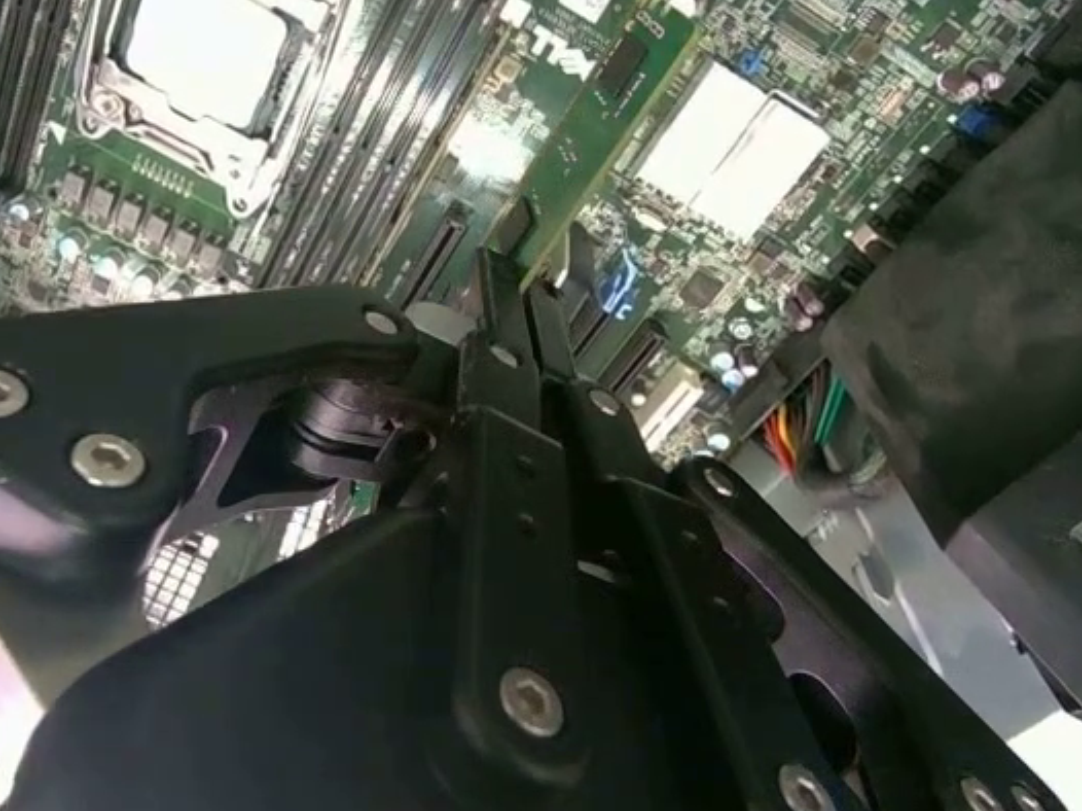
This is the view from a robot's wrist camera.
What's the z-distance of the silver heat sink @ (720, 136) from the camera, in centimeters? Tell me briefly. The z-distance from the camera to the silver heat sink @ (720, 136) is 24.7cm.
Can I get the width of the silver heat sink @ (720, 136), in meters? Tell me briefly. The silver heat sink @ (720, 136) measures 0.045m across.
